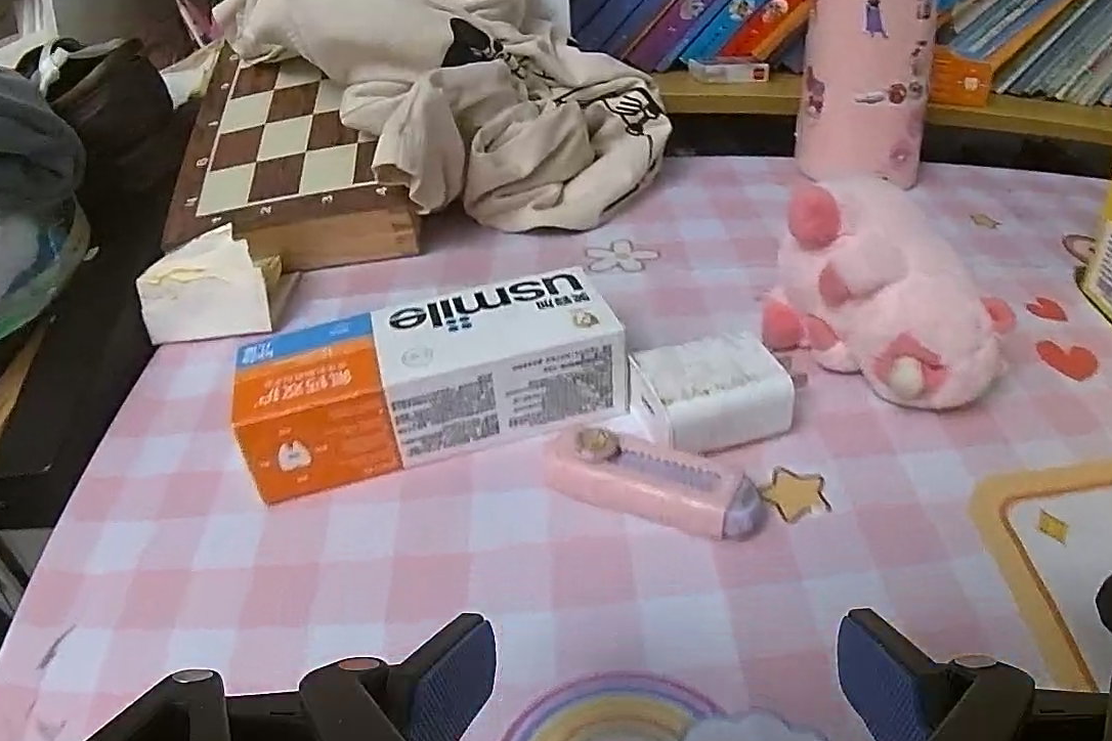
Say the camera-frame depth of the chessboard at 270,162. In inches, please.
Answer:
14.3 in.
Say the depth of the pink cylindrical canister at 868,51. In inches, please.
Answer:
16.4 in.
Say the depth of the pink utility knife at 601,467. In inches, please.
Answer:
10.0 in.
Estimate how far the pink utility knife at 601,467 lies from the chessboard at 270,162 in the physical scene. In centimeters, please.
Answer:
28.0 cm.
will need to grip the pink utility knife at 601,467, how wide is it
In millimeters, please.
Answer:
24 mm.
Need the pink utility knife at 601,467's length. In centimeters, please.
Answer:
7.6 cm.
